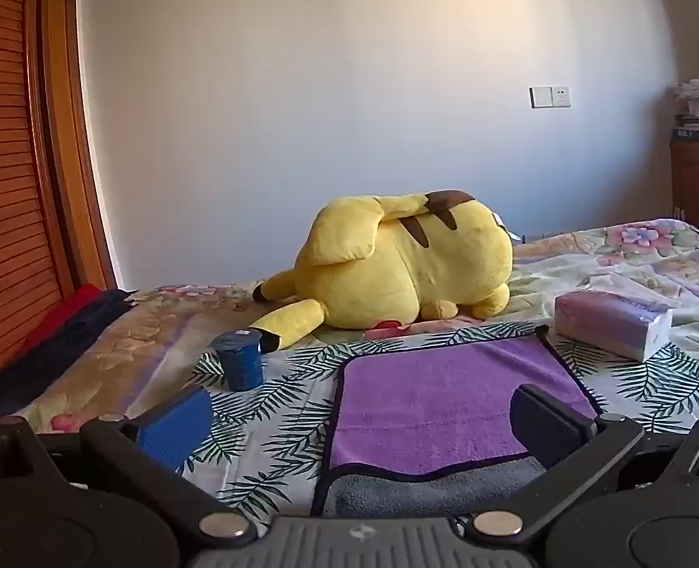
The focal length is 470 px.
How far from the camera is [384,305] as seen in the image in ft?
2.44

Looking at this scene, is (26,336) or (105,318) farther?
(105,318)

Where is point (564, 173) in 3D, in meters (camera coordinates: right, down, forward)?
(0.846, -0.438, 1.660)

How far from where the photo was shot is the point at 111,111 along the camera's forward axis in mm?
1658

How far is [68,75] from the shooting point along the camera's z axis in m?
1.51

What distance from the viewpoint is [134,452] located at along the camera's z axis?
0.08 metres

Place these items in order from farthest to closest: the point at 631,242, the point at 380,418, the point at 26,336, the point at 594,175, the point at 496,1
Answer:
1. the point at 594,175
2. the point at 496,1
3. the point at 631,242
4. the point at 26,336
5. the point at 380,418

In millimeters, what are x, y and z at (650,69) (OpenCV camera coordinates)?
(1250, -899, 1491)

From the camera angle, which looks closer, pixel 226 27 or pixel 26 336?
pixel 26 336

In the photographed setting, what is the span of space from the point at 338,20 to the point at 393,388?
149.8cm

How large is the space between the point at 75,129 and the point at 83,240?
18.17 inches

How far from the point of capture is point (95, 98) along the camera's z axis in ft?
5.38

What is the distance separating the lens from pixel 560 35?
1.50m

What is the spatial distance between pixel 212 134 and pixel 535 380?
1.56m

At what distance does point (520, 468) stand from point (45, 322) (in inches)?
32.59

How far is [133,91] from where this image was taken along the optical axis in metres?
1.63

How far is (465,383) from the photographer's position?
0.52 meters

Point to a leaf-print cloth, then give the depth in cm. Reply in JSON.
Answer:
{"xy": [273, 411], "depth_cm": 52.3}
